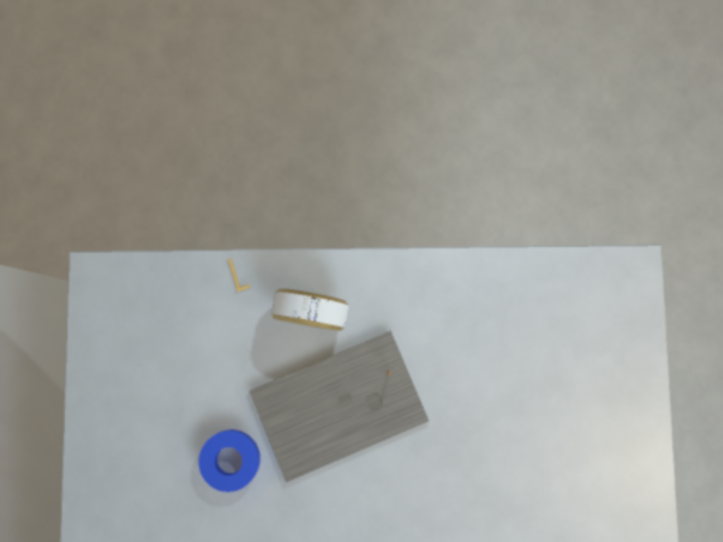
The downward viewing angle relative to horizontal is 84 deg.
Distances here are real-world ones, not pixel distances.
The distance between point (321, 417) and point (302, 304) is 15cm.
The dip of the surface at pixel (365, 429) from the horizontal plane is 0 deg.
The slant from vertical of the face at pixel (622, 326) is 90 deg.
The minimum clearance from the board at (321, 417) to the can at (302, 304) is 3cm.
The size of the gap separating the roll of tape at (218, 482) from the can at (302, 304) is 14cm.
